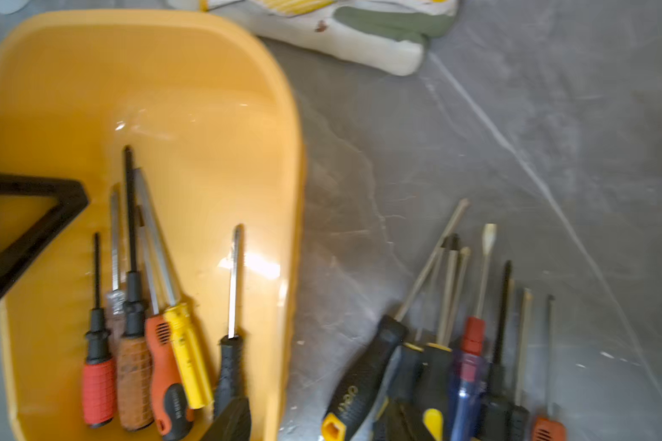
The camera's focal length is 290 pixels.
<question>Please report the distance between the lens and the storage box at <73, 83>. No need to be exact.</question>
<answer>approx. 165 mm</answer>
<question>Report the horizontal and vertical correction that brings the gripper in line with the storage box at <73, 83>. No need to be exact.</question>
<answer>137 mm left, 95 mm up</answer>
